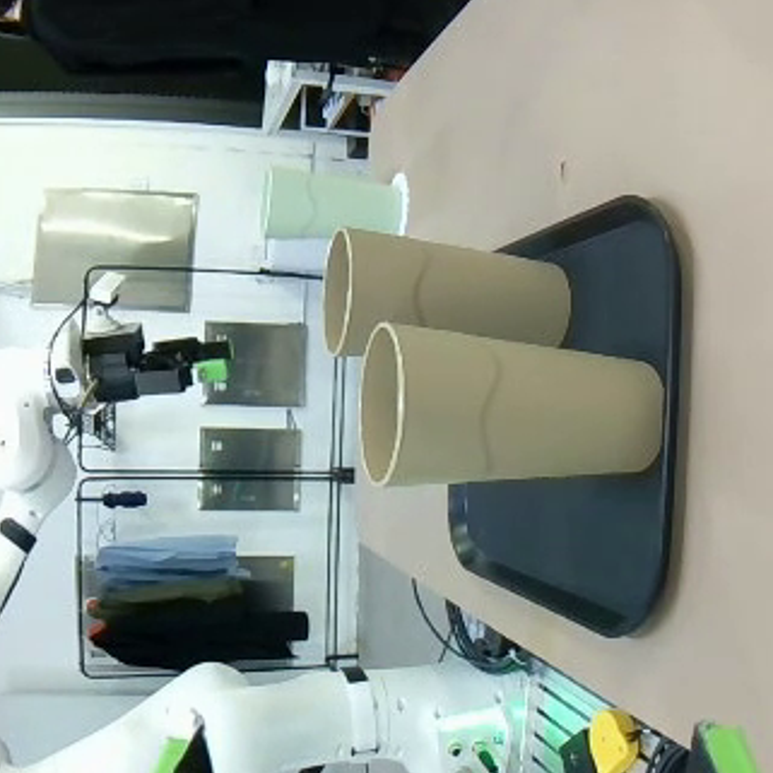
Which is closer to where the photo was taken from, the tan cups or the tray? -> the tan cups
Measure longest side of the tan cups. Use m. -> 0.17m
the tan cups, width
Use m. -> 0.07m
